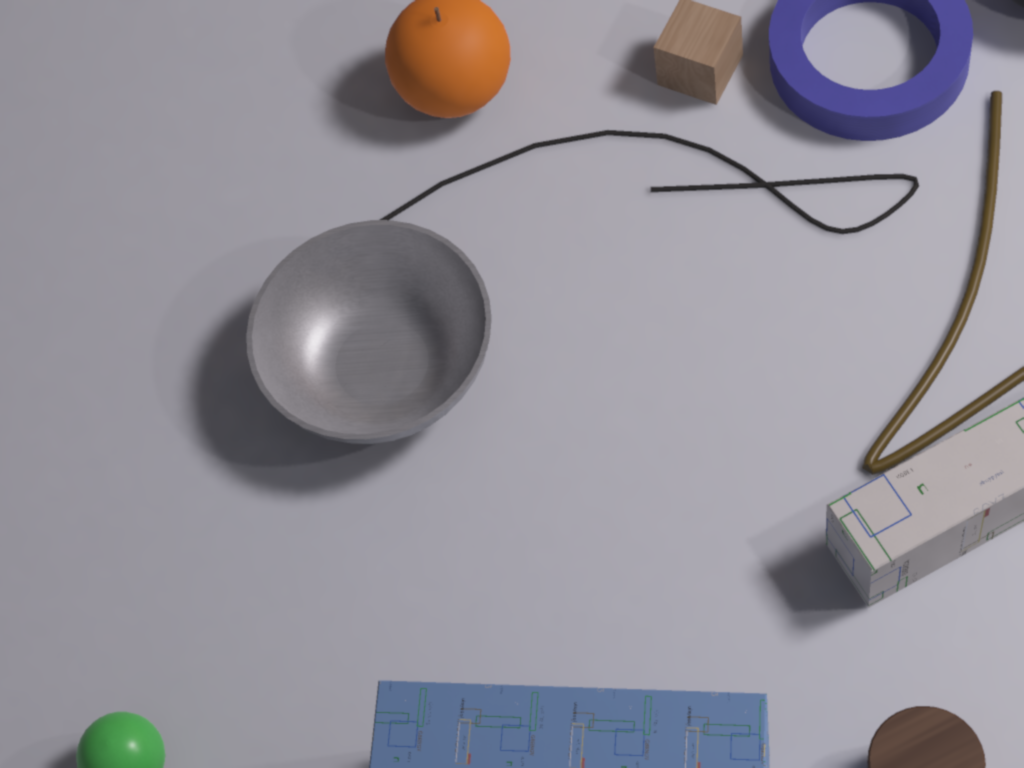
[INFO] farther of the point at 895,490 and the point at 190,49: The point at 190,49
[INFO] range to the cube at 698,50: 46.1in
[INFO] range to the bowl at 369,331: 45.5in
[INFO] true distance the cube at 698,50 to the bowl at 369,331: 9.3in
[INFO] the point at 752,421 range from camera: 43.6in
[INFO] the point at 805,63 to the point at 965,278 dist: 5.9in
